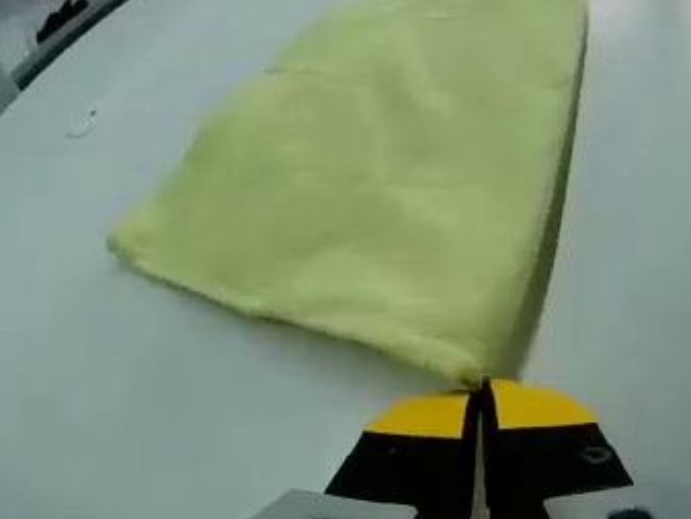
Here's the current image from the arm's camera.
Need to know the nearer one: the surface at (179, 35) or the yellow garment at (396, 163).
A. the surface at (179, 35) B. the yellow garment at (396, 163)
B
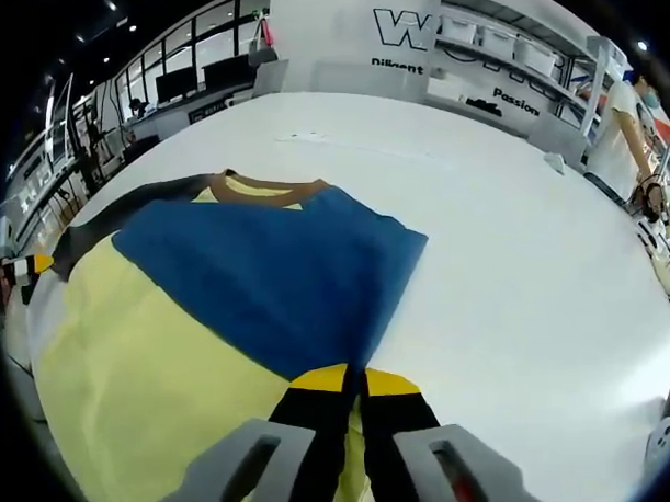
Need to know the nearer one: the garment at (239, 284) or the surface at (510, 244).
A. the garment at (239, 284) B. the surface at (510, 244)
A
